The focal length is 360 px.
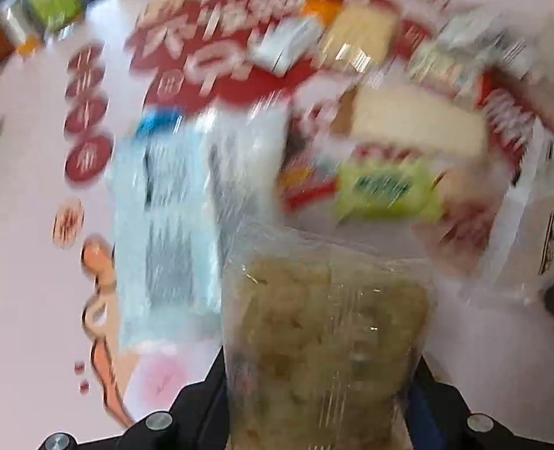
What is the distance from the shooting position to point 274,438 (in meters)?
0.079

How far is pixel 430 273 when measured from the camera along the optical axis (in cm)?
21.4

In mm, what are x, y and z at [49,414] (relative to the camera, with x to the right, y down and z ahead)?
(-174, 132, 199)

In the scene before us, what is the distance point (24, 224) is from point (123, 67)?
199 millimetres

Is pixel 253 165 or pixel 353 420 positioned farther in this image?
pixel 253 165

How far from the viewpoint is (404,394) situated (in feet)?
0.264

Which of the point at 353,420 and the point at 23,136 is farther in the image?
the point at 23,136

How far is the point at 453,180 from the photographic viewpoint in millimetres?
245

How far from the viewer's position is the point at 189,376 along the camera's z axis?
204 mm

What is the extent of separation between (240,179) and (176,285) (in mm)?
74

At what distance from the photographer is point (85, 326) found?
22.6cm

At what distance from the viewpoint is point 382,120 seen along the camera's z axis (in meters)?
0.267

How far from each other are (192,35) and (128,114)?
128 millimetres

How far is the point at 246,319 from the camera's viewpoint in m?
0.085

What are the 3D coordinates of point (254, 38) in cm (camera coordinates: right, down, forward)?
(-2.8, -19.7, 34.4)

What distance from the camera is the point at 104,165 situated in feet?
0.945

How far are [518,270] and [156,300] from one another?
0.184m

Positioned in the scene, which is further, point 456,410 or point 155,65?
point 155,65

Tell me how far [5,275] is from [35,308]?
0.059m

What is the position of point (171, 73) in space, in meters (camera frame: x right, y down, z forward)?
(-0.109, -0.156, 0.333)

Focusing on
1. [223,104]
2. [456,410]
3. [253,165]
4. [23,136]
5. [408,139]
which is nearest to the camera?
[456,410]

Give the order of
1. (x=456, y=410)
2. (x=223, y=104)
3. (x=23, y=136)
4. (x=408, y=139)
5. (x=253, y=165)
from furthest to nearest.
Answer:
1. (x=23, y=136)
2. (x=223, y=104)
3. (x=408, y=139)
4. (x=253, y=165)
5. (x=456, y=410)

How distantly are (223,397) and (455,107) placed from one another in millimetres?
290
